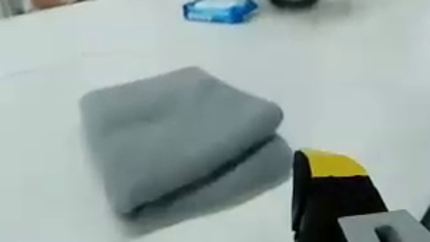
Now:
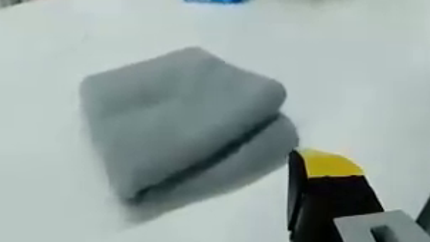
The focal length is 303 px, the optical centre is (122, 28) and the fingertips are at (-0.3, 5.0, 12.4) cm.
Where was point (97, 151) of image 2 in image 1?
[96, 166]
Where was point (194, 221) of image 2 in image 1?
[191, 237]
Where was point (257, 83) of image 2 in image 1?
[254, 104]
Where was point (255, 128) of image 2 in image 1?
[251, 149]
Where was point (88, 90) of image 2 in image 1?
[89, 105]
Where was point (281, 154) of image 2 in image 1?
[276, 174]
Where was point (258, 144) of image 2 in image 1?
[253, 164]
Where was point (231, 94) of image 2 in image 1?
[229, 114]
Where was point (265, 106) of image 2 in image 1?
[261, 127]
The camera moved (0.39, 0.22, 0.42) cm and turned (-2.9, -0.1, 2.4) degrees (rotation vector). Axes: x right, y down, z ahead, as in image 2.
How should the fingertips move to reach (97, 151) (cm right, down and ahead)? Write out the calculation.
Match in image 1: (96, 166)
Lens distortion: too large to triangulate
Estimated depth ≈ 26.5 cm
Right of the camera ≈ -2.3 cm
Down from the camera ≈ 11.5 cm
Offset = (right, down, depth) - fingertips = (-2.3, 11.5, 26.5) - (-0.3, 5.0, 12.4) = (-2.0, 6.5, 14.1) cm
Would the fingertips close on that exact spot? no
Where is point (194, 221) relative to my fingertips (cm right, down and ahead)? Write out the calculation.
Match in image 1: (191, 237)
Lens distortion: too large to triangulate
Estimated depth ≈ 18.7 cm
Right of the camera ≈ 5.3 cm
Down from the camera ≈ 14.3 cm
Offset = (right, down, depth) - fingertips = (5.3, 14.3, 18.7) - (-0.3, 5.0, 12.4) = (5.6, 9.3, 6.3) cm
Would the fingertips close on that exact spot? no
